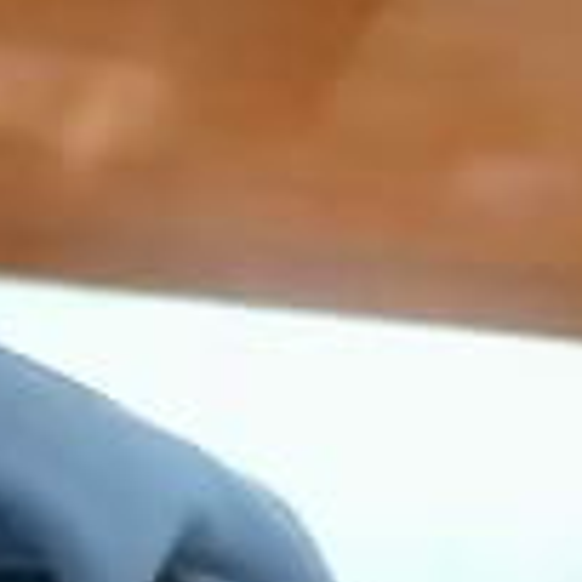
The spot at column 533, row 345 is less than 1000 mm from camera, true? Yes
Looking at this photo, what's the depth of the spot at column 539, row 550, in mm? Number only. 698
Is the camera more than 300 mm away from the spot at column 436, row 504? Yes
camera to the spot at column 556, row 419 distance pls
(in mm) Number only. 763
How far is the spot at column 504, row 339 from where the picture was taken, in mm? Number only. 784
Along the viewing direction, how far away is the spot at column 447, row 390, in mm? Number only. 741
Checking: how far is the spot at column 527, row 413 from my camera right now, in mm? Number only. 756
